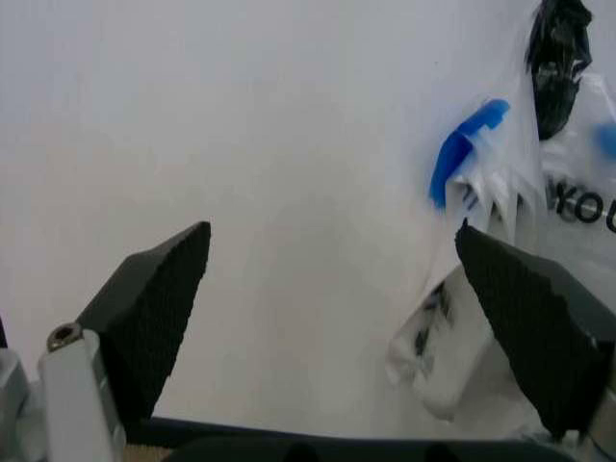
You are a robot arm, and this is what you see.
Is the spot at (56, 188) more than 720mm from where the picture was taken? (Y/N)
N.
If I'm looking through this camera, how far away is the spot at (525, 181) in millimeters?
~335mm.
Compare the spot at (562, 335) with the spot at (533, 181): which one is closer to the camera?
The spot at (562, 335).
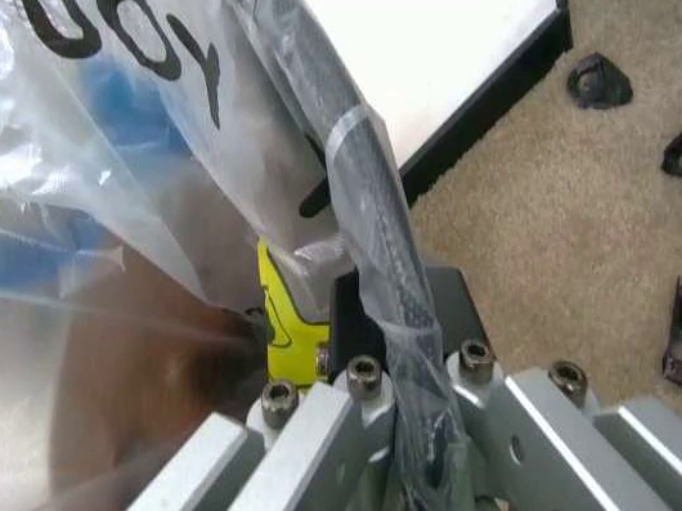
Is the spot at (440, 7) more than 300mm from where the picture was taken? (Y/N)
Y.
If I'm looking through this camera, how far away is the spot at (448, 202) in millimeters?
~516mm.
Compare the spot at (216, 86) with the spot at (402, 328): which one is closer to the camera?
The spot at (402, 328).
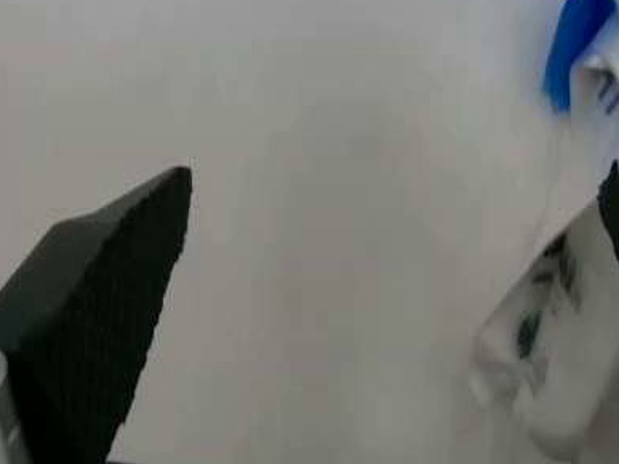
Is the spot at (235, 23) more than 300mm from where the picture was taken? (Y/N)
Y.
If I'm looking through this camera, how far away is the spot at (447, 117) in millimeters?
~451mm.
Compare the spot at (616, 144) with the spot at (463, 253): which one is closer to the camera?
The spot at (616, 144).
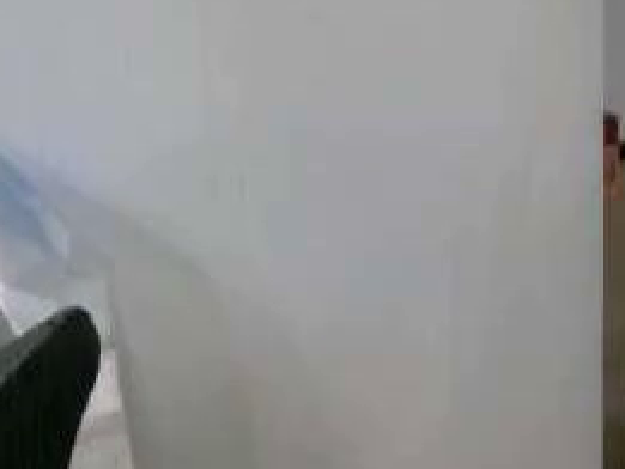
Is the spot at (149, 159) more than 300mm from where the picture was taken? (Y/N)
Y.
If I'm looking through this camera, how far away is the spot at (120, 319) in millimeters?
~518mm.
